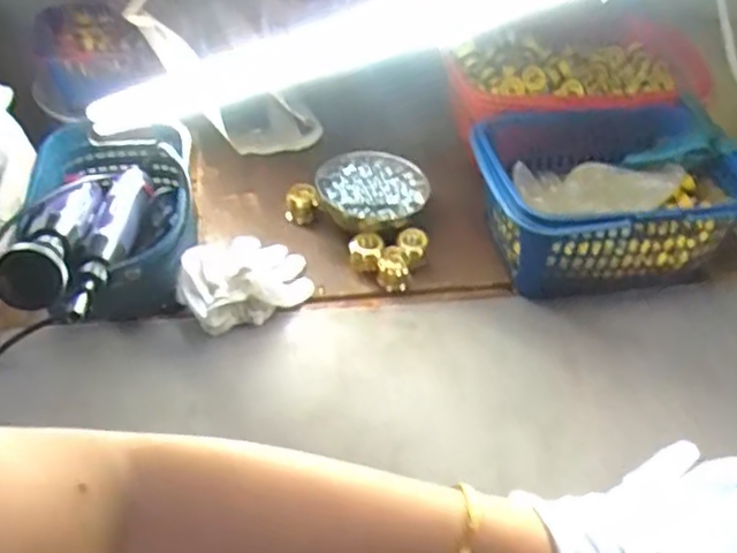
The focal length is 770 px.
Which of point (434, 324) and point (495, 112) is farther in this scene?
point (495, 112)

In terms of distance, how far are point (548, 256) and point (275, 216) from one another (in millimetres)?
291

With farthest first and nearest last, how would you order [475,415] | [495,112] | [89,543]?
1. [495,112]
2. [475,415]
3. [89,543]

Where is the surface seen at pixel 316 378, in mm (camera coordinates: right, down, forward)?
(-43, 84, 637)

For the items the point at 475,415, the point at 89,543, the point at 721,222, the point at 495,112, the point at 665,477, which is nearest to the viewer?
the point at 89,543

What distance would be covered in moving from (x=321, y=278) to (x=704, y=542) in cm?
45.1

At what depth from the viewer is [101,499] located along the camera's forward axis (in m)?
0.311

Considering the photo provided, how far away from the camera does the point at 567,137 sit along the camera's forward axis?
2.620 ft

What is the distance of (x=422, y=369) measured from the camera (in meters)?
0.647

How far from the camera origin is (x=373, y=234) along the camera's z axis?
0.729 m

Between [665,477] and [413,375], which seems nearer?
[665,477]

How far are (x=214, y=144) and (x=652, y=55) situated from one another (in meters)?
0.506

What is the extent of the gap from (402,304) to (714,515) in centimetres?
36.6

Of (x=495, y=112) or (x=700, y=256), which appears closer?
(x=700, y=256)

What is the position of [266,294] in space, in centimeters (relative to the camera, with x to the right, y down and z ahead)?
(-8.7, 1.5, 66.2)

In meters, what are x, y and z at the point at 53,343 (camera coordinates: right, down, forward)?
(-0.262, 0.056, 0.652)

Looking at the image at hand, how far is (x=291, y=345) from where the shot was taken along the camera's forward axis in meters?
0.666

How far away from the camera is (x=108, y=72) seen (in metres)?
0.891

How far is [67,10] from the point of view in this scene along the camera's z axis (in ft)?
2.751

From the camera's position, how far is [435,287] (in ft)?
2.365

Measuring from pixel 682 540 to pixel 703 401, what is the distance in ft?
0.820

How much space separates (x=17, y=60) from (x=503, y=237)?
64.8cm

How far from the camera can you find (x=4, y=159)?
0.720 m
